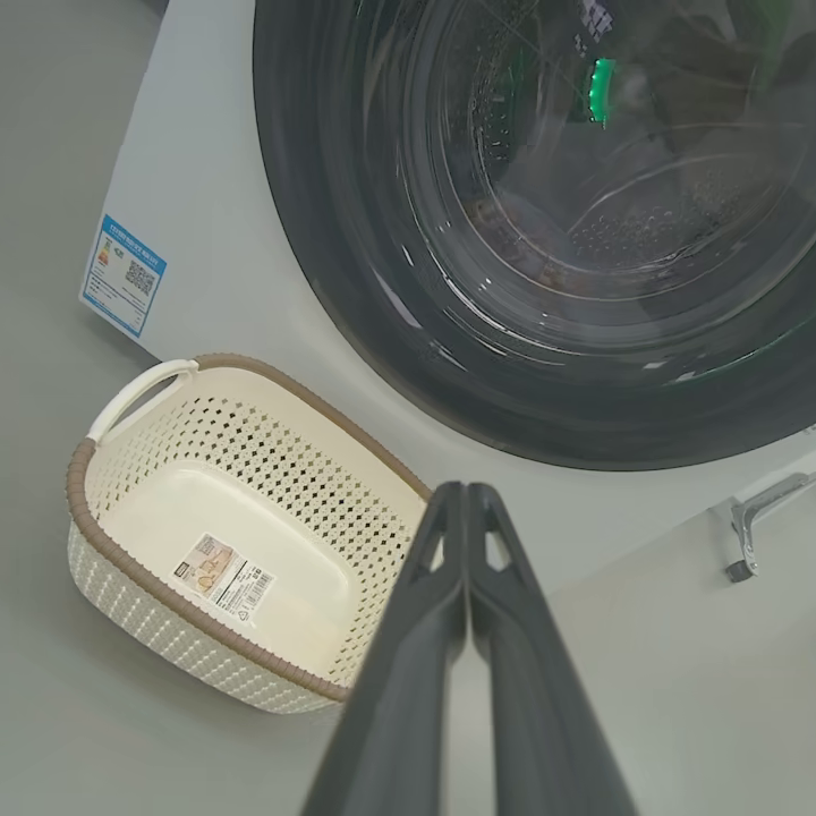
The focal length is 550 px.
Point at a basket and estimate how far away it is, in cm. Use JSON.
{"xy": [245, 506], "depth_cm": 57.3}
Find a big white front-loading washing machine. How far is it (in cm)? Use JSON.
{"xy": [608, 230], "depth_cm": 44.7}
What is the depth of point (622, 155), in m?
0.418
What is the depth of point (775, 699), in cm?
106.6
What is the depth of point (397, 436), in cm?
56.1
